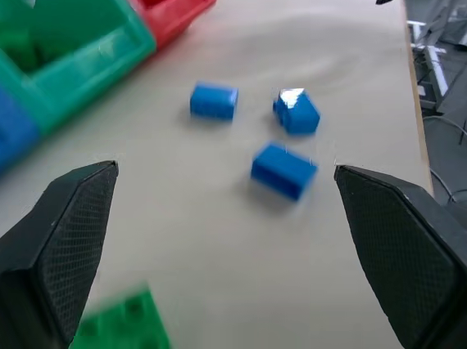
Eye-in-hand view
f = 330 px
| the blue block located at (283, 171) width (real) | 3.2 centimeters. |
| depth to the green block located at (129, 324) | 10.9 centimeters. |
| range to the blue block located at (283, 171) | 17.5 centimeters. |
